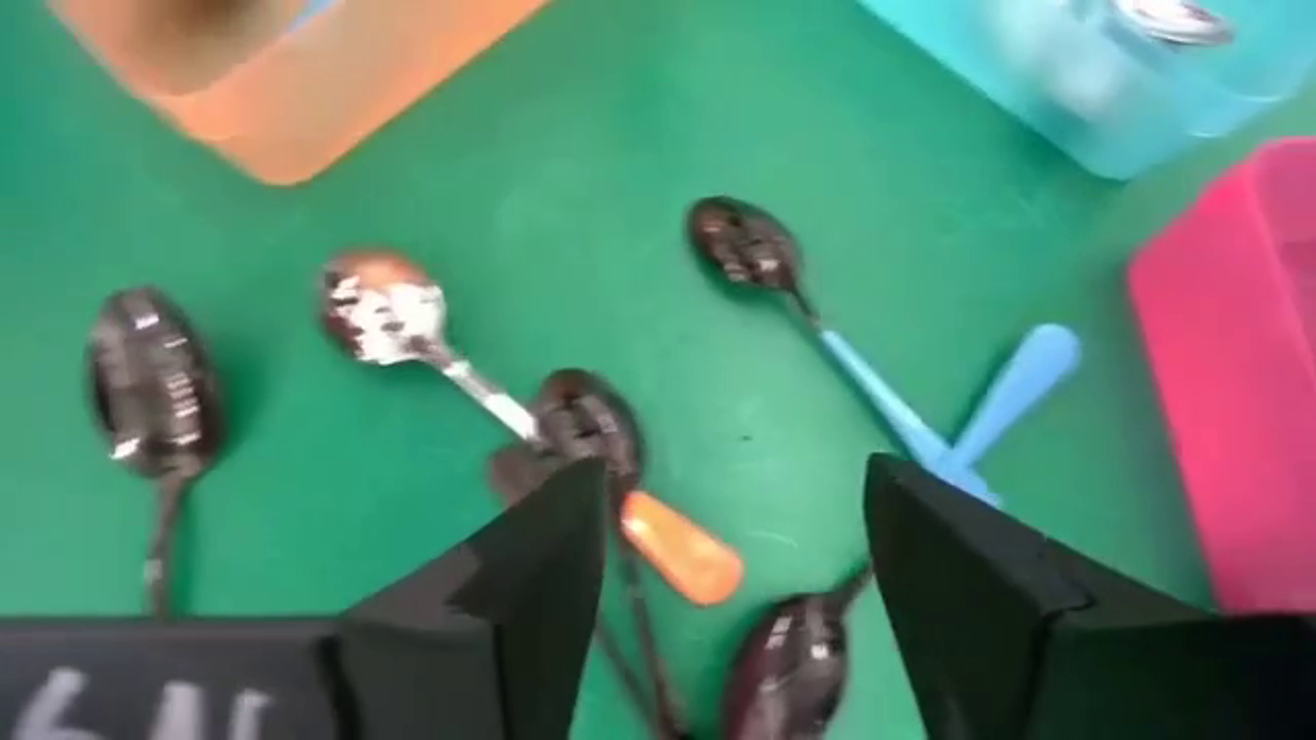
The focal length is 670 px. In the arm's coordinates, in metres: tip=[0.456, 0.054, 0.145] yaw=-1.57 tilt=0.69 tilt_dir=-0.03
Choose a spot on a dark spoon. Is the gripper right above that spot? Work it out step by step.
Dark spoon: at (149, 360)
Spot straight below the gripper: (683, 547)
Gap right in the image: about -0.180 m
Gap up in the image: about 0.057 m
Image right, in the arm's axes = (cos(yaw), sin(yaw)) = (cos(-1.57), sin(-1.57)) = (0.001, -1.000)
Image up, in the arm's axes = (-sin(yaw), cos(yaw)) = (1.000, 0.001)
Move = gap right * image right + gap up * image up = -0.180 * (0.001, -1.000) + 0.057 * (1.000, 0.001) = (0.057, 0.180) m
Goal = tip + move = (0.456, 0.054) + (0.057, 0.180) = (0.513, 0.234) m
Length of the move = sqrt(0.057^2 + 0.180^2) = 0.189 m
Lined up (within 0.02 m)? 0.189 >= 0.02, so no
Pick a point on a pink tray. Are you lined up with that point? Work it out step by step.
Pink tray: at (1222, 274)
Spot straight below the gripper: (683, 547)
Gap right in the image: about 0.199 m
Gap up in the image: about 0.096 m
Image right, in the arm's axes = (cos(yaw), sin(yaw)) = (cos(-1.57), sin(-1.57)) = (0.001, -1.000)
Image up, in the arm's axes = (-sin(yaw), cos(yaw)) = (1.000, 0.001)
Move = gap right * image right + gap up * image up = 0.199 * (0.001, -1.000) + 0.096 * (1.000, 0.001) = (0.096, -0.199) m
Goal = tip + move = (0.456, 0.054) + (0.096, -0.199) = (0.552, -0.145) m
Length of the move = sqrt(0.096^2 + (-0.199)^2) = 0.221 m
Lined up (within 0.02 m)? 0.221 >= 0.02, so no
